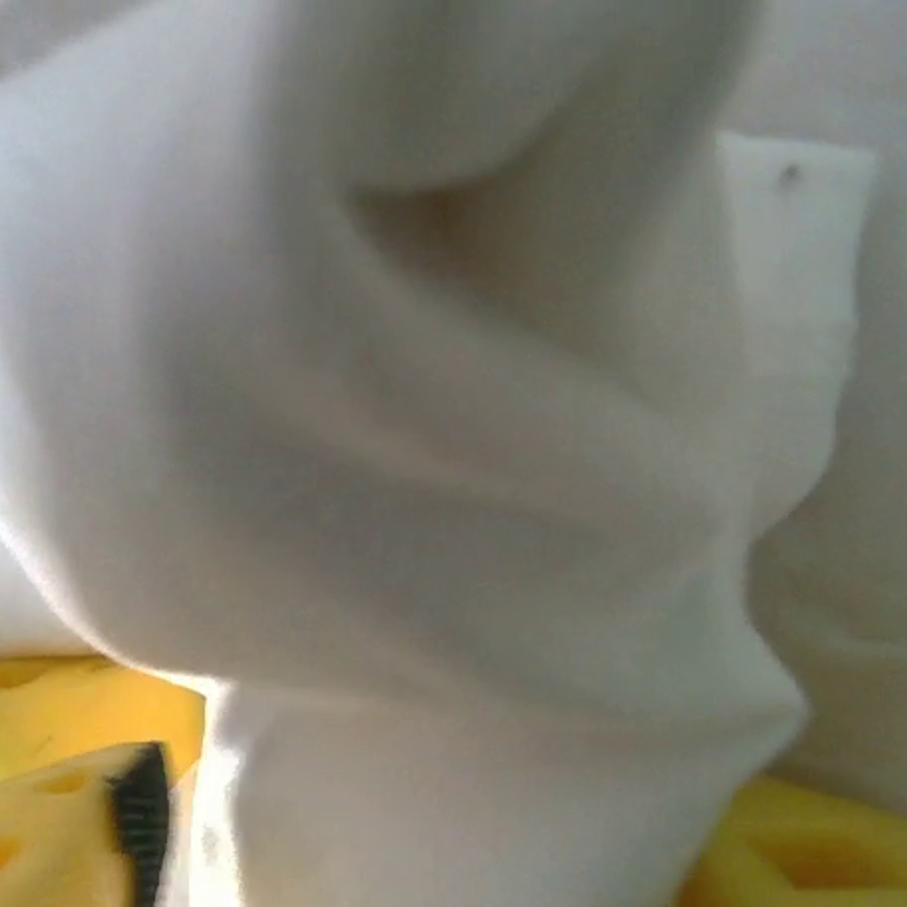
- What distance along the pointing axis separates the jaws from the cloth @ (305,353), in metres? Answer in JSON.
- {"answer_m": 0.010}
